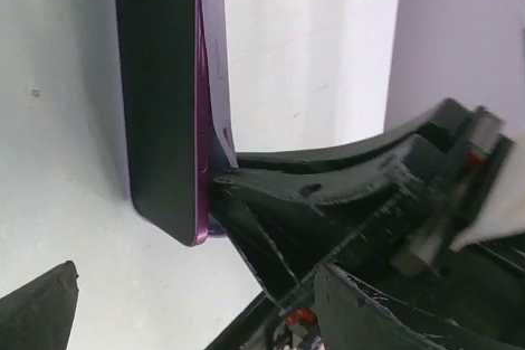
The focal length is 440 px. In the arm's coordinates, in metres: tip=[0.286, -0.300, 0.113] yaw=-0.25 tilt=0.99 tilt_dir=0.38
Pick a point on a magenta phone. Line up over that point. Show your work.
Magenta phone: at (162, 44)
Where the gripper would land: (26, 209)
Error right in the picture ≈ 0.049 m
Error up in the picture ≈ 0.074 m
Picture right, in the arm's axes = (cos(yaw), sin(yaw)) = (cos(-0.25), sin(-0.25)) = (0.969, -0.247)
Picture up, in the arm's axes = (-sin(yaw), cos(yaw)) = (0.247, 0.969)
Move = error right * picture right + error up * picture up = 0.049 * (0.969, -0.247) + 0.074 * (0.247, 0.969) = (0.066, 0.060) m
New position = tip + move = (0.286, -0.300) + (0.066, 0.060) = (0.352, -0.240) m
Length of the move = sqrt(0.066^2 + 0.060^2) = 0.089 m
Lined up before moving (within 0.02 m)? 0.089 >= 0.02, so no
